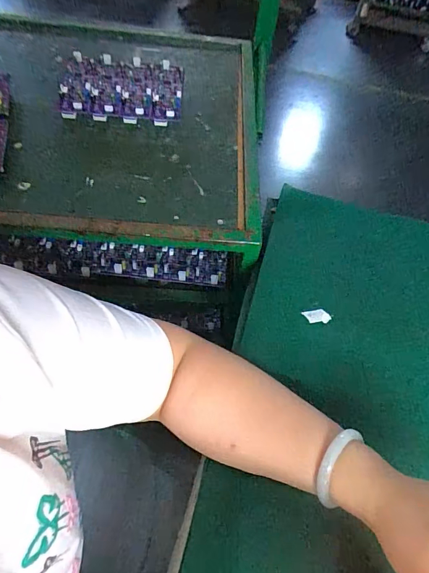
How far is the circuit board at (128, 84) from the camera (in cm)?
65.0
